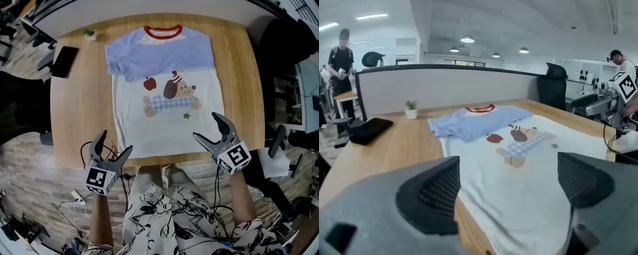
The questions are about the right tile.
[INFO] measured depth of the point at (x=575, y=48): 264 cm
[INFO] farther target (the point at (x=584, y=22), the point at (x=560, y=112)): The point at (x=584, y=22)
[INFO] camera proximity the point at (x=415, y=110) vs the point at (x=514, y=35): The point at (x=415, y=110)
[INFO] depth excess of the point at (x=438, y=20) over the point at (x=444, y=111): 261 cm
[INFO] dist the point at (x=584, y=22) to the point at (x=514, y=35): 355 cm
